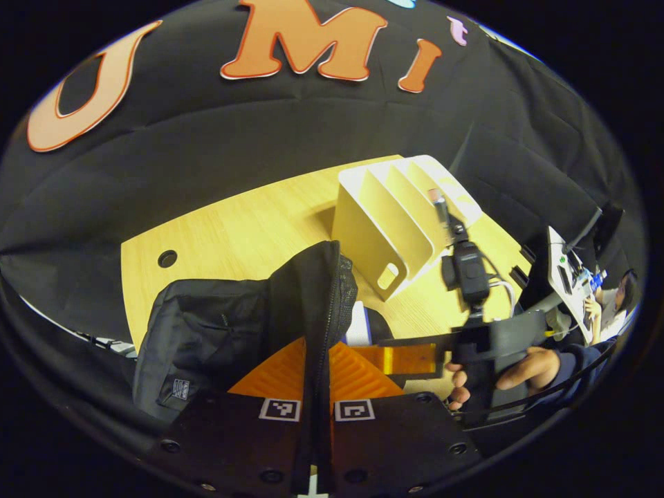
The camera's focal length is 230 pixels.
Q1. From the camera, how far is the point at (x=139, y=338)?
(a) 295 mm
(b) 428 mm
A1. (a) 295 mm

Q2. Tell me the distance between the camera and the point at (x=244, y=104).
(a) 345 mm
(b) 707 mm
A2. (a) 345 mm

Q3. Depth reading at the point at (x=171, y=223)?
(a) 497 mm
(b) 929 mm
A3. (a) 497 mm

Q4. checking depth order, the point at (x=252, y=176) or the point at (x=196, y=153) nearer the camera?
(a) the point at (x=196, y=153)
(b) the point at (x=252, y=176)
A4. (a) the point at (x=196, y=153)

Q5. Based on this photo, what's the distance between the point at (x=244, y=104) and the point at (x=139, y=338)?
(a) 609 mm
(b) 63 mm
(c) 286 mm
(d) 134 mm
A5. (a) 609 mm

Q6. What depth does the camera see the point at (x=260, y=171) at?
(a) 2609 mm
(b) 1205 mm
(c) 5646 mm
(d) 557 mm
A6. (d) 557 mm

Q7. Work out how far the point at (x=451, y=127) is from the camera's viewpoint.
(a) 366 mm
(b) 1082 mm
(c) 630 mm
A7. (c) 630 mm

